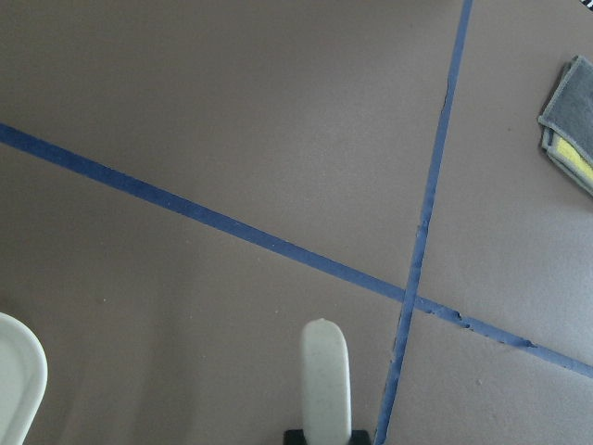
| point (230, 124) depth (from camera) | 0.285 meters |
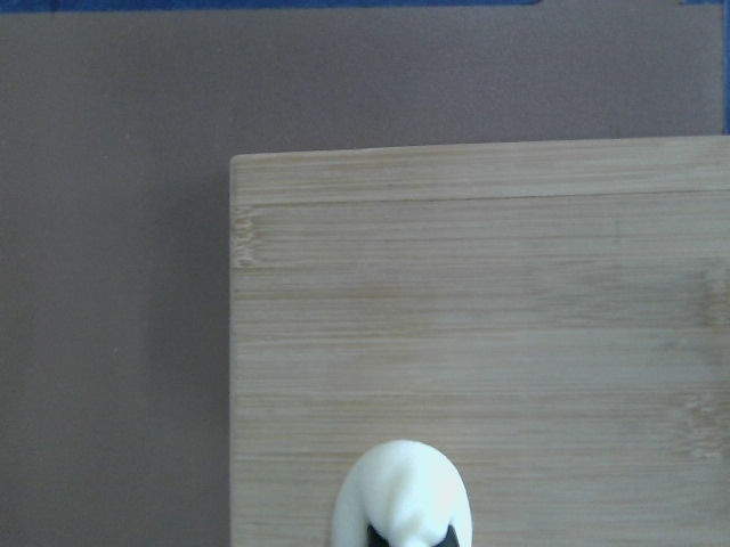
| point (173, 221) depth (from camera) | 0.212 meters |
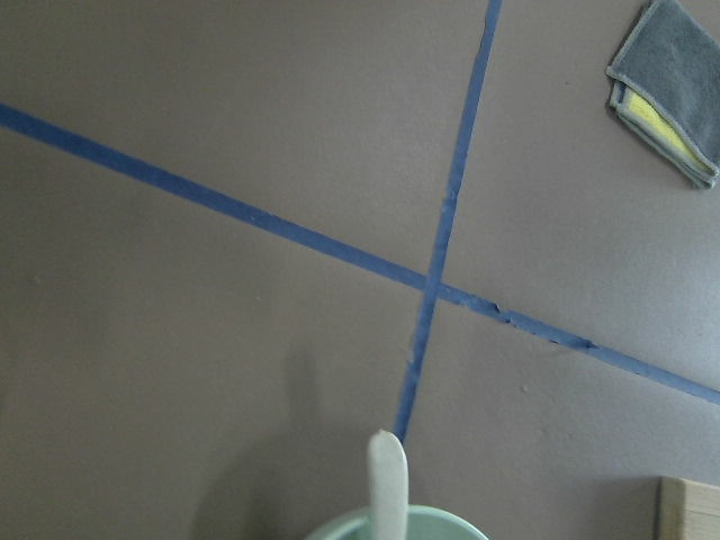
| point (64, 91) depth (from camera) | 0.256 meters |
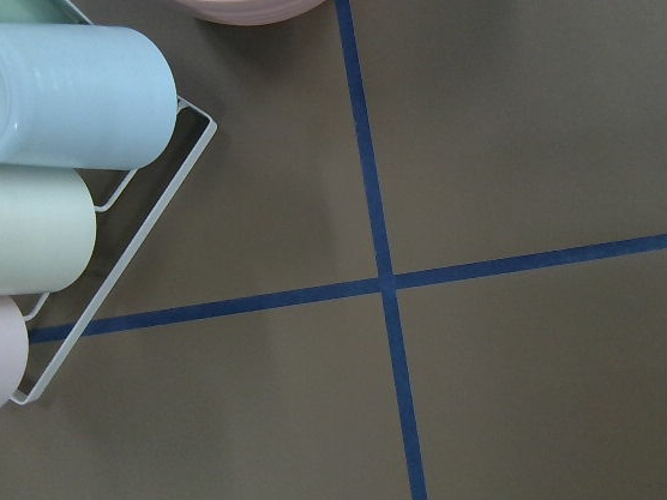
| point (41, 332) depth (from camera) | 0.382 meters |
